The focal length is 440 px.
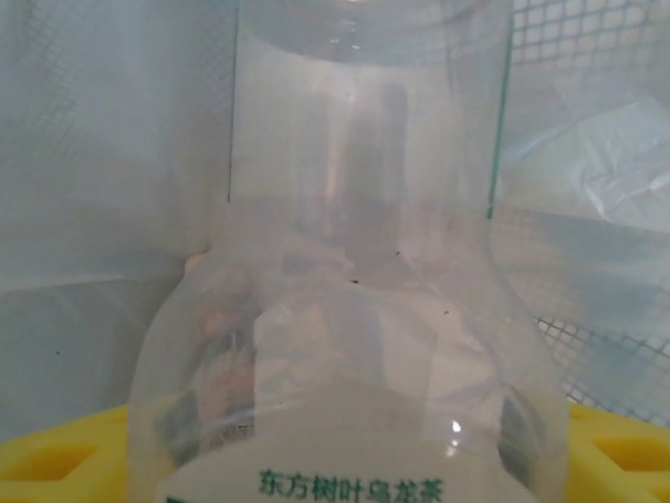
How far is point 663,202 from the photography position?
1.167ft

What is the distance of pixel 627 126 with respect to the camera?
30.6 centimetres

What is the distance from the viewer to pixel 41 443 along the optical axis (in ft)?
0.230

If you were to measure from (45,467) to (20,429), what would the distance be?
0.701 ft

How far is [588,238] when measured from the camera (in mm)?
408

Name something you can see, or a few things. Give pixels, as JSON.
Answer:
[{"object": "green-edged label", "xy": [351, 491]}, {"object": "white liner", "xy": [84, 131]}]

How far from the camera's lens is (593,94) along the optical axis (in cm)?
20.8

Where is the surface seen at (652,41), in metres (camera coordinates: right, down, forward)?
(0.134, -0.088, 0.179)

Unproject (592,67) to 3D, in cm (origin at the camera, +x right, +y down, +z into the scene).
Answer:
(12.3, -8.8, 20.4)

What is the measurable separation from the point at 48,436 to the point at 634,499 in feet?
0.286

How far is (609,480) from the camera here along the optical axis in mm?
57

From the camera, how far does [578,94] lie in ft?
0.692

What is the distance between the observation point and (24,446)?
6.9 centimetres
